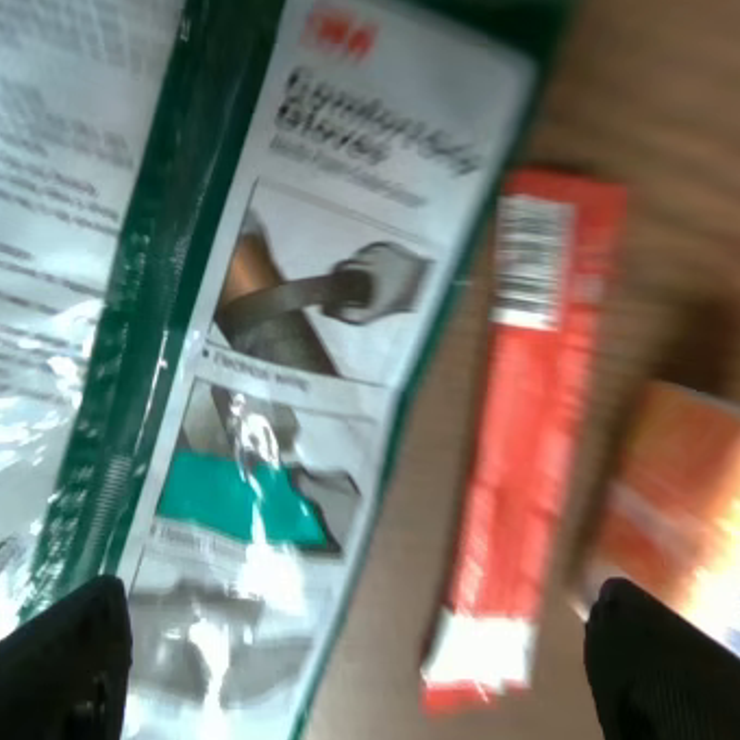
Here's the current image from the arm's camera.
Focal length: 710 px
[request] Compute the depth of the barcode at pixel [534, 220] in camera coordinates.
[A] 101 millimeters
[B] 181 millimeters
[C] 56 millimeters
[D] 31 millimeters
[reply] [B]
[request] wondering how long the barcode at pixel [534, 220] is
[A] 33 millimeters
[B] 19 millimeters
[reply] [A]
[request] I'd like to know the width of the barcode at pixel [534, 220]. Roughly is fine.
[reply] 18 millimeters
